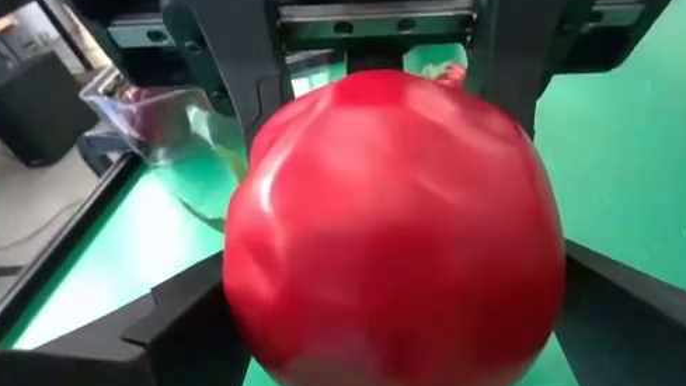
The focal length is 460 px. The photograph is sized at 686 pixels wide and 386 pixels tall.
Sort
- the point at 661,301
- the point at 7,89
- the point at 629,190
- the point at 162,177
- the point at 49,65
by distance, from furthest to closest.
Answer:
the point at 49,65, the point at 7,89, the point at 162,177, the point at 629,190, the point at 661,301

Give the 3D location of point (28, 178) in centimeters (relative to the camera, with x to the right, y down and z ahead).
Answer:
(-219.2, -10.0, 326.8)

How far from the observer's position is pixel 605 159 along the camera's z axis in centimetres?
31.1

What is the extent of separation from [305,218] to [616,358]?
0.192ft

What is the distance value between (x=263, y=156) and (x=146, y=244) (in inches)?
15.38

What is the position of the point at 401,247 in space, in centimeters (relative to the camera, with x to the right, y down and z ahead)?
(0.9, 0.8, 7.0)

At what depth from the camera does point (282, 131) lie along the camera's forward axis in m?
0.088

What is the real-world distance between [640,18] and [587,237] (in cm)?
16.5

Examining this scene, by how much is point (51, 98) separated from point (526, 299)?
399.4cm

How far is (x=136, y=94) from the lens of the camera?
1.702 ft

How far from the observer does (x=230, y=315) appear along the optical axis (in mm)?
83

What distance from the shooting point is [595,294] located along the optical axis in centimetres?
8.1

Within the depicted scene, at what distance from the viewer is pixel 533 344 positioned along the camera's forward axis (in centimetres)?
7.8

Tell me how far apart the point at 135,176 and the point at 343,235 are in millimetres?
548

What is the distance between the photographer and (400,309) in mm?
71

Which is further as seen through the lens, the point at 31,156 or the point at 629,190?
the point at 31,156

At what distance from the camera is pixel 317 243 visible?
0.235 ft

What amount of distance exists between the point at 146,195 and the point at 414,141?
492 mm

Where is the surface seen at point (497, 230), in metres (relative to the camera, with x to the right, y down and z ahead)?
(0.025, 0.006, 0.072)

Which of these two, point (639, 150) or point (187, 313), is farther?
point (639, 150)

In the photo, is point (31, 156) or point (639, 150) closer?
point (639, 150)

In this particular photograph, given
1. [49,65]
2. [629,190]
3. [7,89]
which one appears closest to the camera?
[629,190]

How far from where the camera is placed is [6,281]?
90.07 inches
